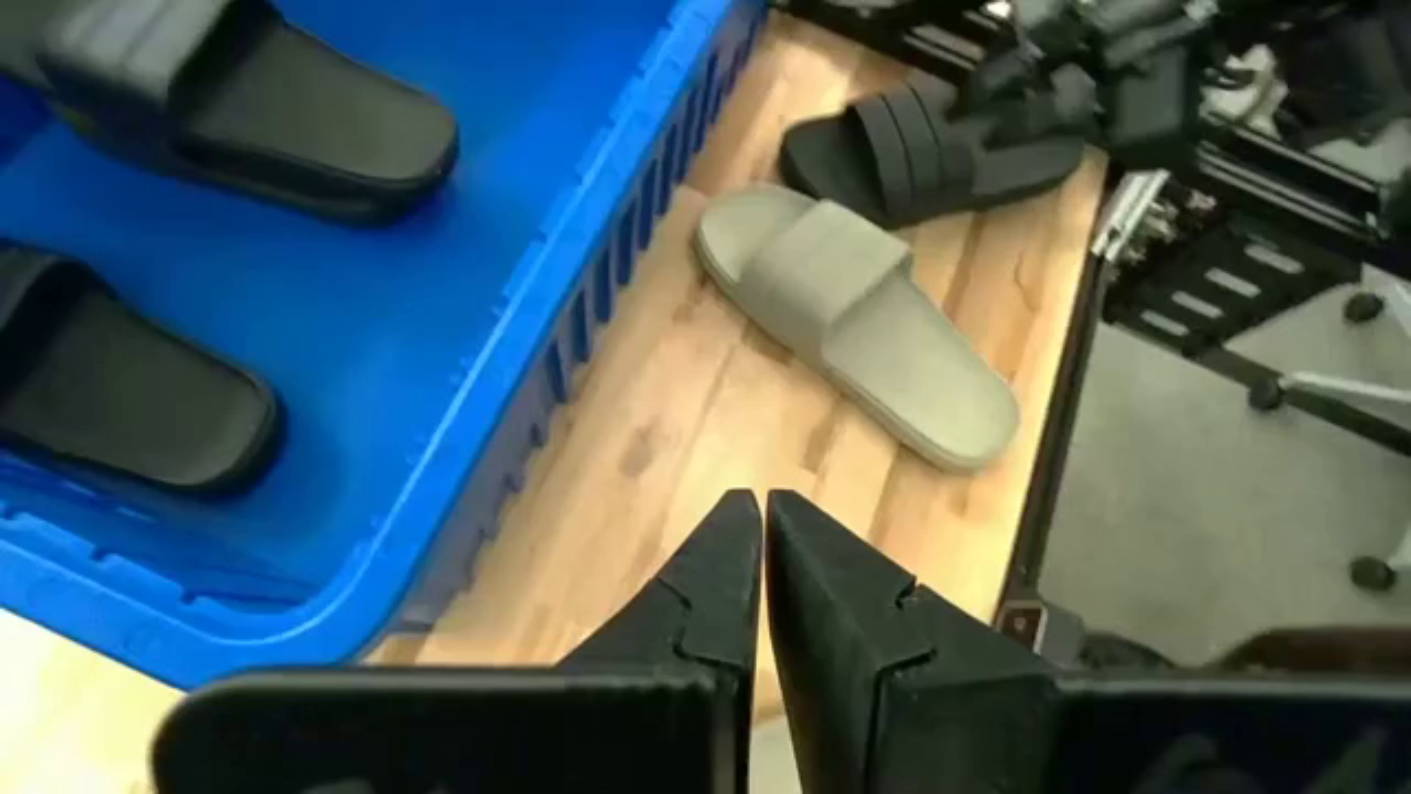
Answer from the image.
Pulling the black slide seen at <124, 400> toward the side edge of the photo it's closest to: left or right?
left
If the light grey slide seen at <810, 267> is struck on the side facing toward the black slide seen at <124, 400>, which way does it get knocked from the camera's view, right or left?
right
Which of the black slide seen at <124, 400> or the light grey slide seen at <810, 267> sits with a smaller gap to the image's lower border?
the black slide
